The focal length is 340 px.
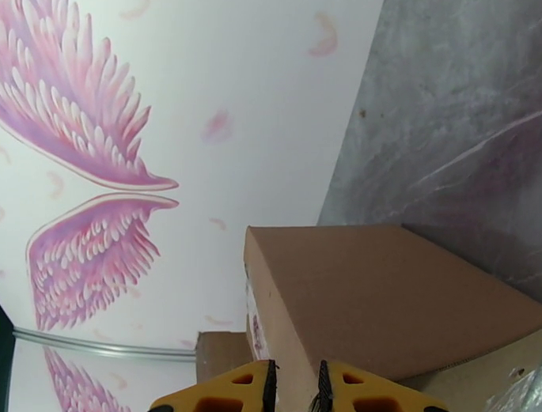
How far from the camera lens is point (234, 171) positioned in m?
0.550

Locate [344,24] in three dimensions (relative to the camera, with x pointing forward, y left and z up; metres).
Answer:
(0.405, -0.098, 0.254)

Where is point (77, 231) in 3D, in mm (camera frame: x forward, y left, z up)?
(606, 407, -52)

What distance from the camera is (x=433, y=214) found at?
0.962ft

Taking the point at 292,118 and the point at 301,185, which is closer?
the point at 292,118

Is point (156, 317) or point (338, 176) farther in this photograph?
point (156, 317)

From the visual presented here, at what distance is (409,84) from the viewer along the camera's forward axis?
0.335 meters

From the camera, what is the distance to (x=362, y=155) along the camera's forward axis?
1.488 feet

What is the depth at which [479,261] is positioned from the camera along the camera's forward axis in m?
0.225

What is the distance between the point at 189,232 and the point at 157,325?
15.06 inches

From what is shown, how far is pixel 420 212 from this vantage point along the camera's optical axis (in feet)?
1.029

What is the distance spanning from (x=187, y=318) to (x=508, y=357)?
80.4cm

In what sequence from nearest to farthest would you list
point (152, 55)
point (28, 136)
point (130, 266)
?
point (152, 55) < point (28, 136) < point (130, 266)

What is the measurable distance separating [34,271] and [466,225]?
0.906 meters

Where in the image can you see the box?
(396, 303)

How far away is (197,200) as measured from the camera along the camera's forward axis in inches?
22.95

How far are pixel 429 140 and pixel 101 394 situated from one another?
105.0cm

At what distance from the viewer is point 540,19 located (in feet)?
0.465
